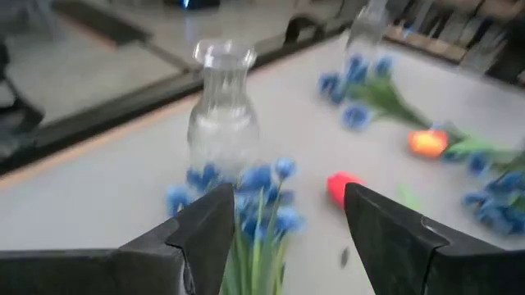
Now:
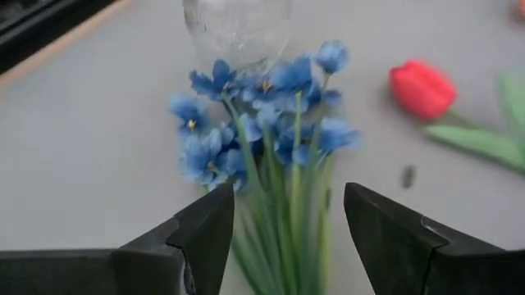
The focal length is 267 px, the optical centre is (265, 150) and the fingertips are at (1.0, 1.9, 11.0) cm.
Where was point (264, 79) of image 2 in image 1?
[238, 180]
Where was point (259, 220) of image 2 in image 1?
[227, 283]
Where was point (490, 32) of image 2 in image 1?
[392, 160]
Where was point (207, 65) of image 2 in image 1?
[198, 166]
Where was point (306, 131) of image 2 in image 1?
[266, 217]
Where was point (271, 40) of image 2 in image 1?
[245, 155]
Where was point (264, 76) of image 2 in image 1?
[238, 178]
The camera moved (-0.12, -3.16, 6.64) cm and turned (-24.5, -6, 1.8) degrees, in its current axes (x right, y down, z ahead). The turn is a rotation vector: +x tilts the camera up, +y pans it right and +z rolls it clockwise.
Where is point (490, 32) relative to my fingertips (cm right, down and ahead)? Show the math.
Same point in image 1: (392, 160)
Lens distortion: small
Without the rotation = (392, 160) rotated by (24.5, 6, -1.8) degrees = (440, 32)
Shift in x = 440 - 490 = -50 px
Pixels from centre = 440 - 265 = 175 px
Depth = (focal length * move right - pixels from centre * move ahead) / shift = (267 * (-0.12) - 175 * 6.64) / (-50) = (-32.04 - 1162) / (-50) = -1194.04 / (-50) = 23.9 cm
Right of the camera ≈ 20.4 cm
Down from the camera ≈ -10.7 cm
From the fingertips = (right, down, depth) - fingertips = (20.4, -10.7, 23.9) - (1.0, 1.9, 11.0) = (19.4, -12.6, 12.9) cm
Between the fingers? no
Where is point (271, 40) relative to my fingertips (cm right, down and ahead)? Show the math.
Same point in image 1: (245, 155)
Lens distortion: small
Without the rotation = (245, 155) rotated by (24.5, 6, -1.8) degrees = (271, 35)
Shift in y = 35 - 40 = -5 px, too small to triangulate
Depth by eye ≈ 17.8 cm
Right of the camera = (x - centre x) * depth / focal length = (271 - 265) * 17.8 / 267 = 0.4 cm
Down from the camera = (y - centre y) * depth / focal length = (40 - 150) * 17.8 / 267 = -7.3 cm
From the fingertips = (right, down, depth) - fingertips = (0.4, -7.3, 17.8) - (1.0, 1.9, 11.0) = (-0.6, -9.2, 6.8) cm
Between the fingers? no
